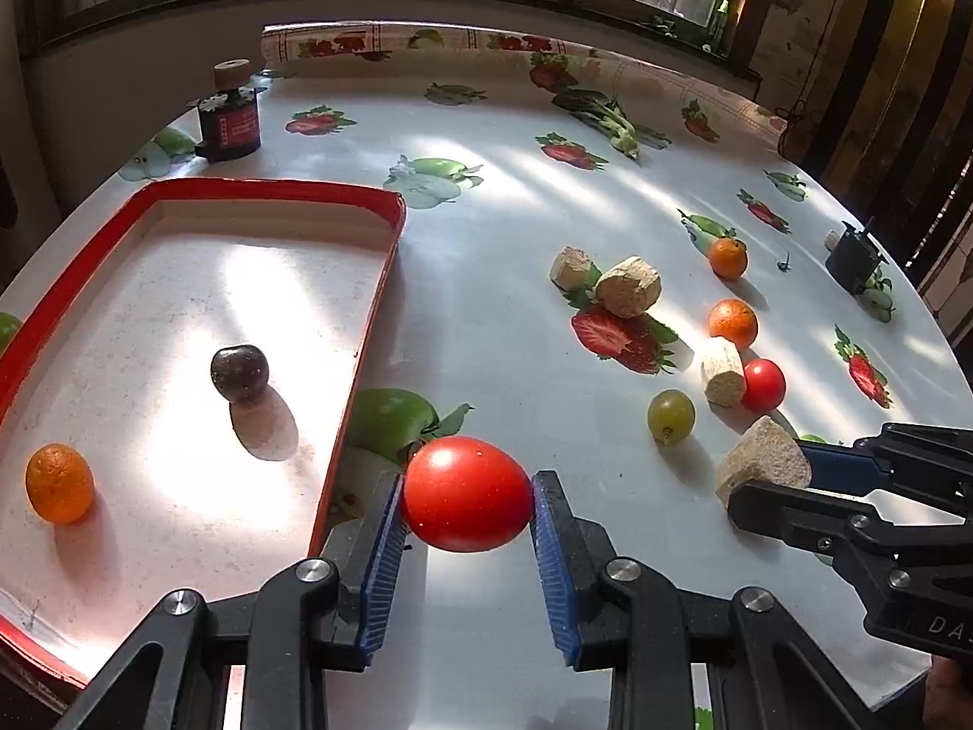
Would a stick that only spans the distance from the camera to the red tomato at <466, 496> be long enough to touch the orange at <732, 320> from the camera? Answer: no
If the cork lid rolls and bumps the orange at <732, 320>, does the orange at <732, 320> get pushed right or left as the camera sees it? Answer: right
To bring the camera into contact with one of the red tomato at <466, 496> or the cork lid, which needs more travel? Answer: the cork lid
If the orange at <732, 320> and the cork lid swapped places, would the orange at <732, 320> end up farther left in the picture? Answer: yes
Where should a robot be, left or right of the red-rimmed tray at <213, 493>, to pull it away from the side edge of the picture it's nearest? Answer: right
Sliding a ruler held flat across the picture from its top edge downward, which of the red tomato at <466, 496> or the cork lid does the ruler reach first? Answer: the cork lid
